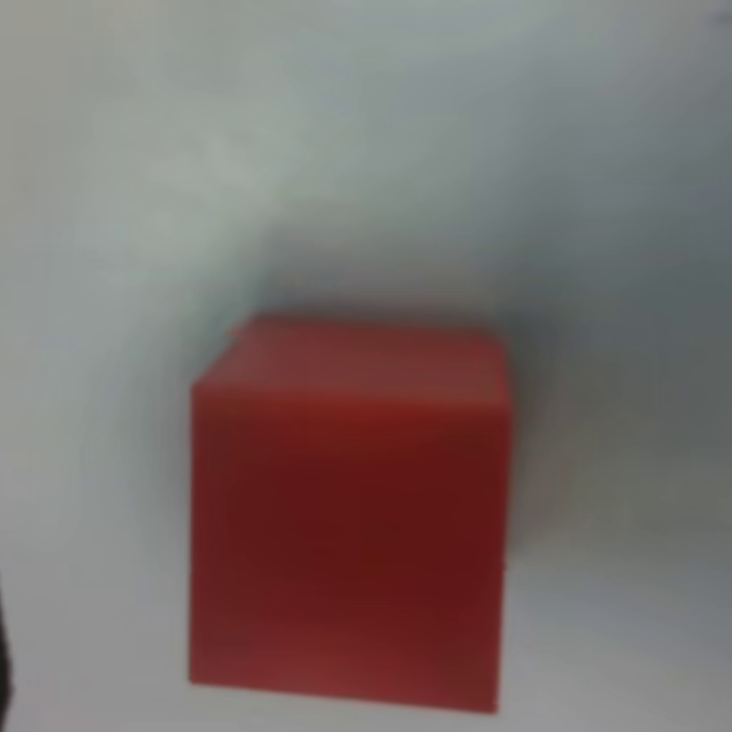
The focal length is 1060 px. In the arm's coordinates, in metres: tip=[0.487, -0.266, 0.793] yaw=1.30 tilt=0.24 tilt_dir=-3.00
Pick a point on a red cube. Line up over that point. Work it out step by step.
Red cube: at (353, 503)
Going straight down, the gripper lands at: (395, 540)
Gap right in the image ~ -0.005 m
Gap up in the image ~ 0.005 m
Image right, in the arm's axes = (cos(yaw), sin(yaw)) = (cos(1.30), sin(1.30)) = (0.267, 0.964)
Image up, in the arm's axes = (-sin(yaw), cos(yaw)) = (-0.964, 0.267)
Move = gap right * image right + gap up * image up = -0.005 * (0.267, 0.964) + 0.005 * (-0.964, 0.267) = (-0.006, -0.003) m
Goal = tip + move = (0.487, -0.266) + (-0.006, -0.003) = (0.481, -0.269) m
Distance to move = sqrt((-0.006)**2 + (-0.003)**2) = 0.007 m
Already lined up (within 0.02 m)? 0.007 < 0.02, so yes
